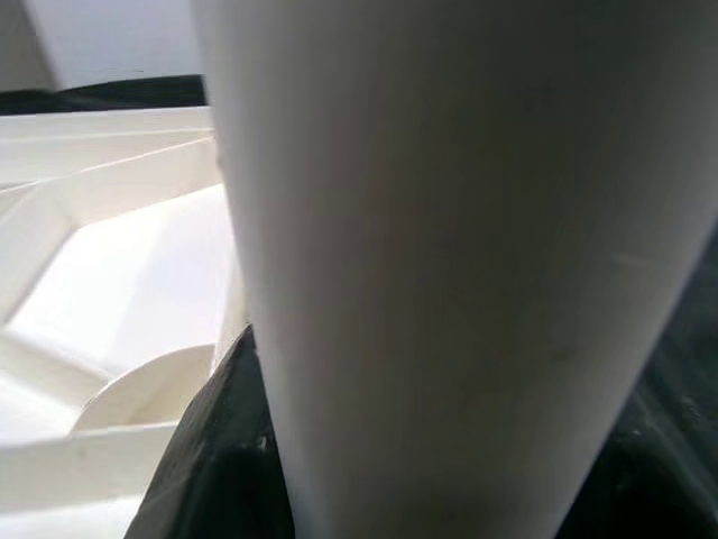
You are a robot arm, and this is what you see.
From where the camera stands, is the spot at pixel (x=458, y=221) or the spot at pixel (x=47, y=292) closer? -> The spot at pixel (x=458, y=221).
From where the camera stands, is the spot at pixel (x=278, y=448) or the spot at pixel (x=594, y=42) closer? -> The spot at pixel (x=594, y=42).
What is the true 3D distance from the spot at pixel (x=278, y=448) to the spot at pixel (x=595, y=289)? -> 0.046 m.
